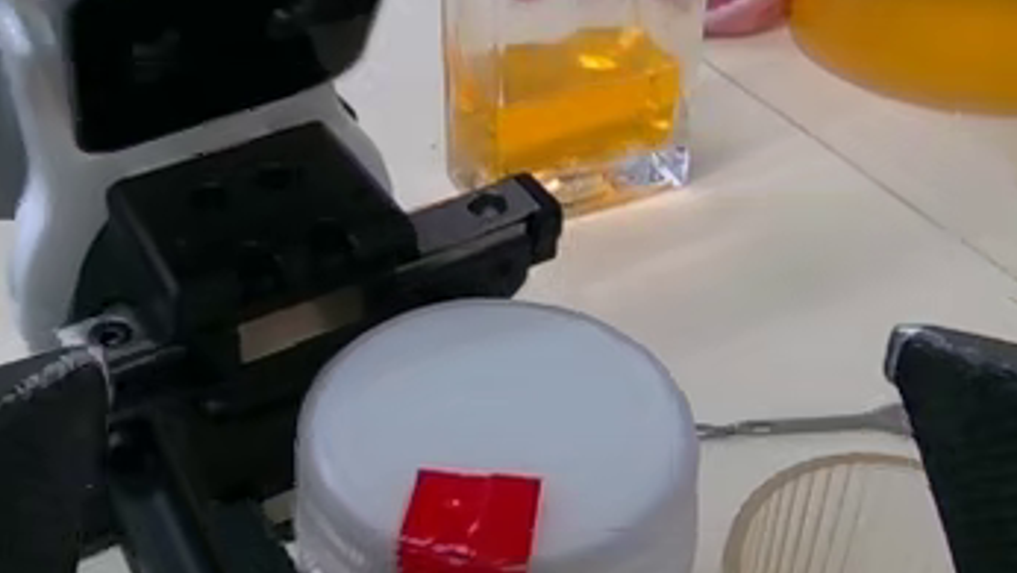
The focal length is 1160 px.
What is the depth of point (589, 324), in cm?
11.5
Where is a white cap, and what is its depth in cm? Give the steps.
Position in the image: (524, 392)
Endpoints: (298, 502), (695, 502)
Span in the image = 695 − 298 = 397 px
Real span ≈ 3.5 cm
Depth = focal length × real span ÷ span in the image = 1160 × 3.5 ÷ 397 = 10.2 cm
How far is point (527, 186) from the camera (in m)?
0.175
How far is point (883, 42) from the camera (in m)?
0.535
